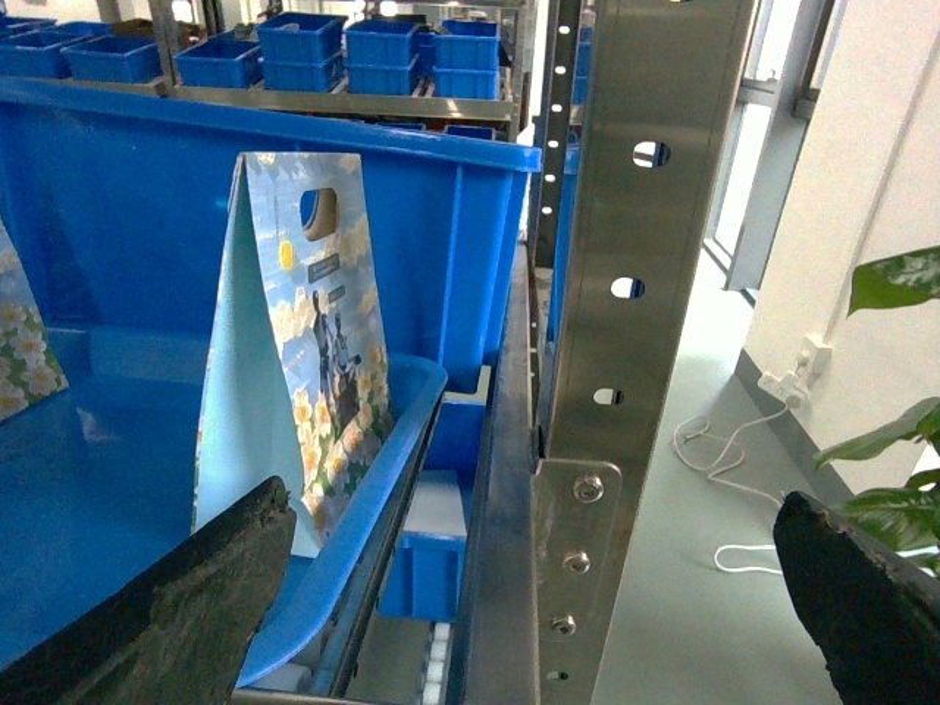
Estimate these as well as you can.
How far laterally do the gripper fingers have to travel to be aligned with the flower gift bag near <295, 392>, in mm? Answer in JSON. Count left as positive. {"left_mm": 79}
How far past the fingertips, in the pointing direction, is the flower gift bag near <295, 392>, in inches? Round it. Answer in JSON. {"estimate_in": 4}
